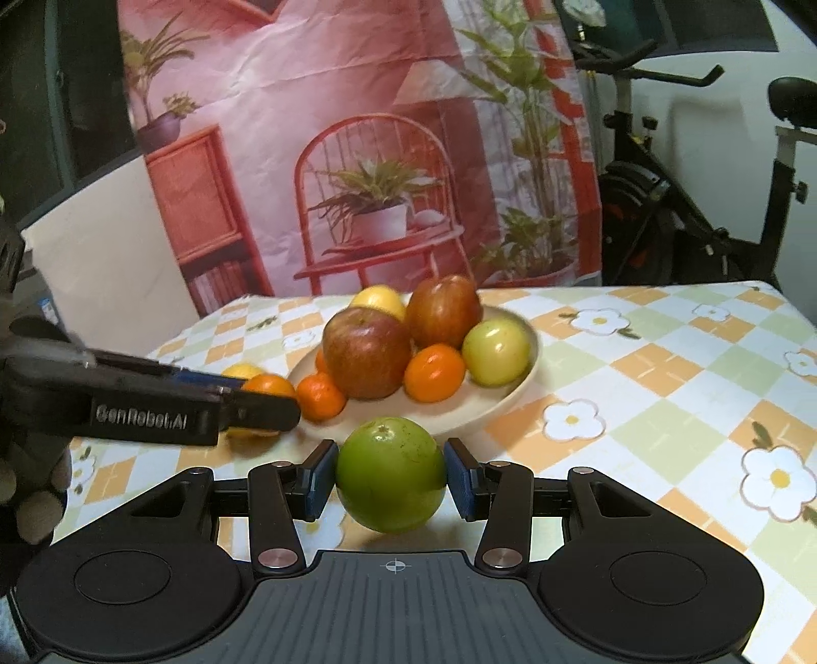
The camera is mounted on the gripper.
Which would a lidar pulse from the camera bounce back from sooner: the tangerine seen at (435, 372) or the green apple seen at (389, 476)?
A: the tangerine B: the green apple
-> B
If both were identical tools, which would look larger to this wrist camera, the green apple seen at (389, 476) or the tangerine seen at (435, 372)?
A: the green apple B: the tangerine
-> A
